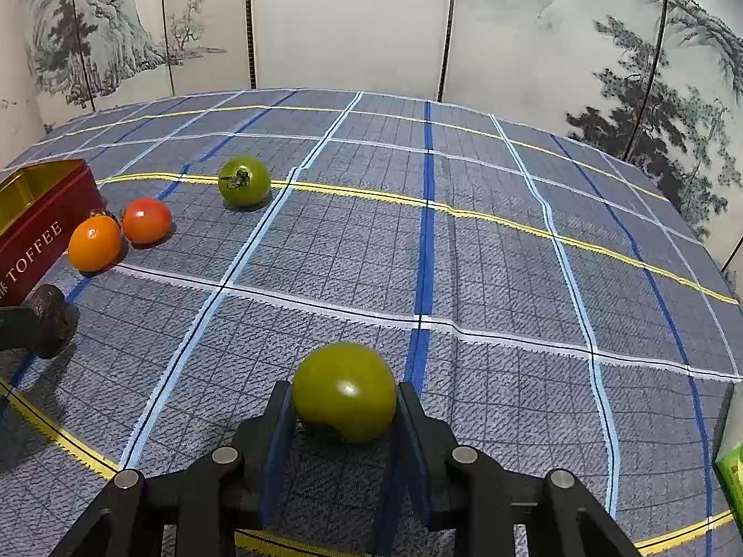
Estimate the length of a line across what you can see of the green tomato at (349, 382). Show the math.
Real size ≈ 3.0 cm
Edge pixels: (329, 428), (366, 346)
Size in the image = √((366 - 329)² + (428 - 346)²) = 90 px
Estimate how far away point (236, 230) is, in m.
0.21
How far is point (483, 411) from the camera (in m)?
0.13
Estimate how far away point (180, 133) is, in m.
0.35
